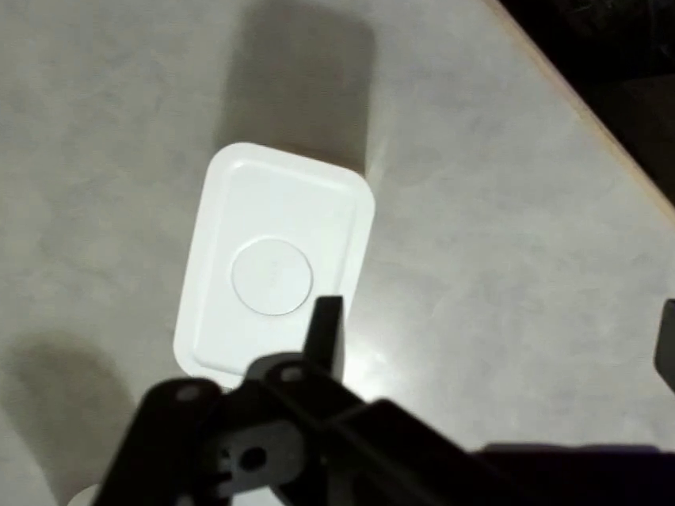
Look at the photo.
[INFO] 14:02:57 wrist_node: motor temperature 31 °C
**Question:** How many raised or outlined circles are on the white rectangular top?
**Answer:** Just one

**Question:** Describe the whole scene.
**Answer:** The camera looks down at a mottled grey surface whose edge cuts across the upper right corner, with darkness beyond it. A white item with rounded corners lies left of centre, casting a shadow upward, and part of another pale item shows at the bottom left. Black gripper parts cover much of the bottom of the view.

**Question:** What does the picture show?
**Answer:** A white rounded rectangular object with a circle on its top sits on a grey surface, with dark gripper parts in front of it.

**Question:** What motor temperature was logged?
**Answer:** The logged motor temperature was 31 °C.

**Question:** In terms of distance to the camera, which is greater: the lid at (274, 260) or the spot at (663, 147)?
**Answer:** the spot at (663, 147)

